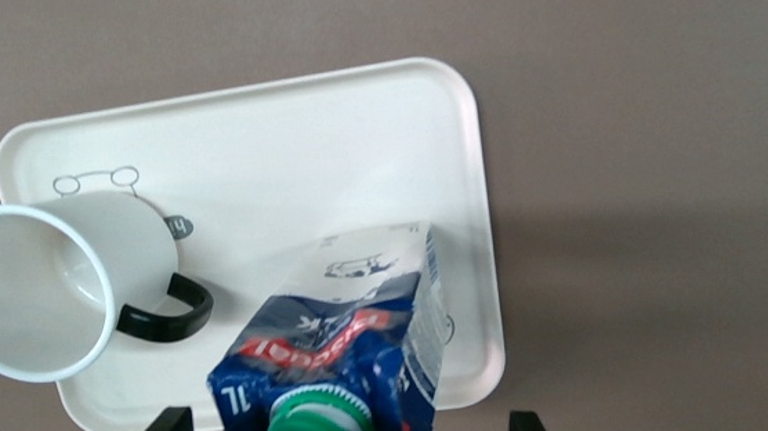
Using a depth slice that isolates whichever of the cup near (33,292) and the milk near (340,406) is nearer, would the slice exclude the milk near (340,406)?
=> No
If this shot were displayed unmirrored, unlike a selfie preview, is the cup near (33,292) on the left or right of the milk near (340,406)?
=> Left
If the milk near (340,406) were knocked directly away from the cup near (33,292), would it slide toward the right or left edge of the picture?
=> Right
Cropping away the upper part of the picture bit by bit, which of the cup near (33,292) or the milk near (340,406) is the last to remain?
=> The milk
